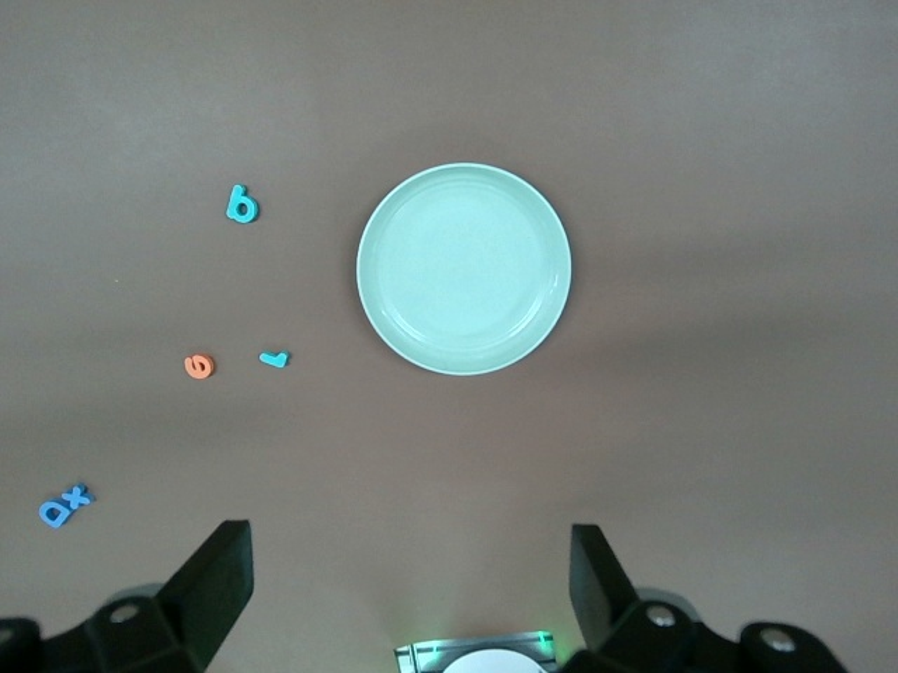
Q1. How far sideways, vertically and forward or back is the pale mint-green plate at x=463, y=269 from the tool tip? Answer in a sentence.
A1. The fingertips need to go 25 millimetres to the right, 84 millimetres up and 372 millimetres forward.

